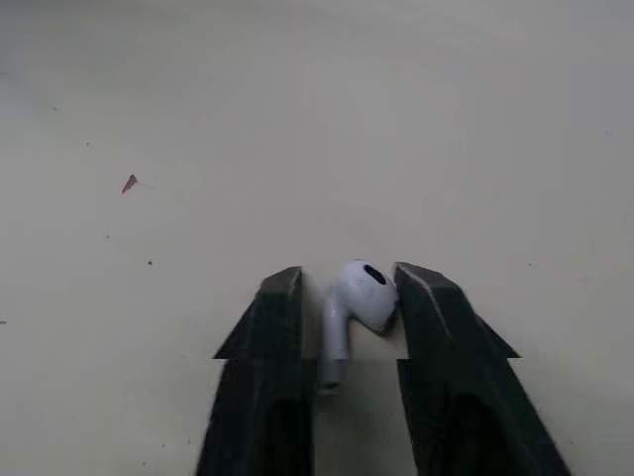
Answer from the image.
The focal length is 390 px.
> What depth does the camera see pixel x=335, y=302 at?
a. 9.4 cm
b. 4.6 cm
a
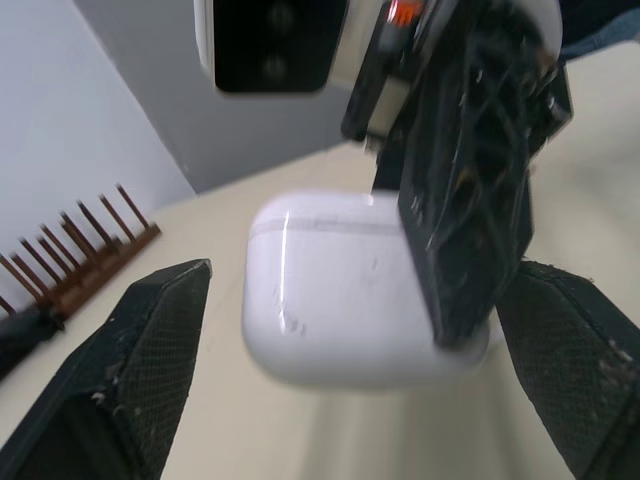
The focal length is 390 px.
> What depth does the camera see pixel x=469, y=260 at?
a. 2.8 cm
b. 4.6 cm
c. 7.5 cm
c
